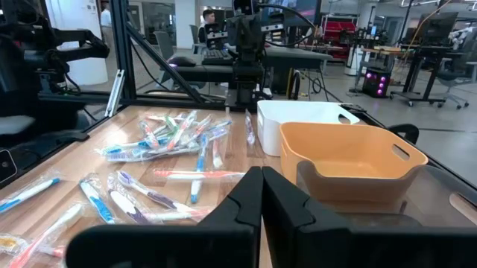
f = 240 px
From the end effector fingertips to the toothbrush located at [13, 201] it is 381 mm.
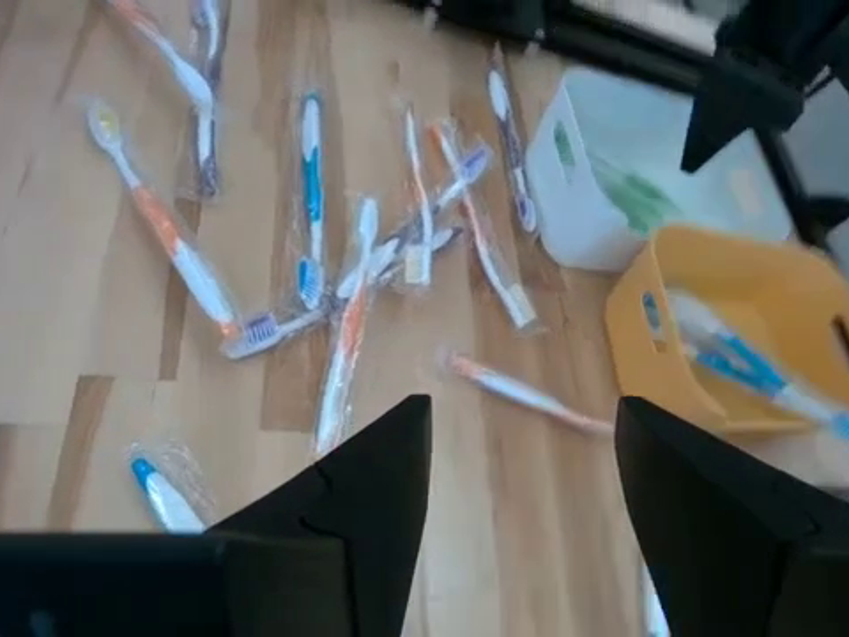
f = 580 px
From the end effector fingertips to the white bin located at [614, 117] it is 443 mm.
